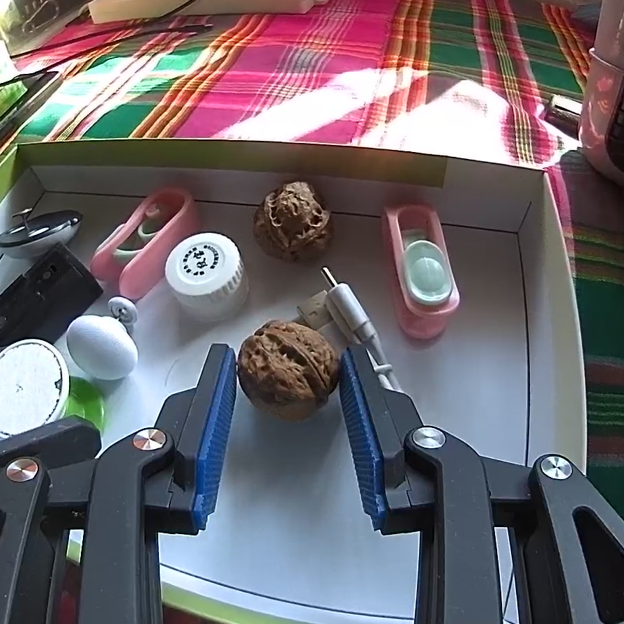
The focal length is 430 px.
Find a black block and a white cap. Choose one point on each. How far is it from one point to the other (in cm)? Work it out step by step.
Black block: pixel (36, 299), depth ≈ 14.0 cm
White cap: pixel (208, 271), depth ≈ 14.1 cm
Offset in the image plane ≈ 6.8 cm
Depth offset = 14.1 - 14.0 = 0.1 cm
Straight-line distance = √(offset in the image plane² + depth offset²) = √(6.8² + 0.1²) = 6.8 cm
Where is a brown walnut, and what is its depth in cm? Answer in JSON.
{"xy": [286, 366], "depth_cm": 11.3}
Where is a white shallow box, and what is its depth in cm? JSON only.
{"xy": [547, 262], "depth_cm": 12.1}
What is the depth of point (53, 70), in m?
0.30
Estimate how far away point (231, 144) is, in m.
0.16
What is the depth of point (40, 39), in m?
0.42
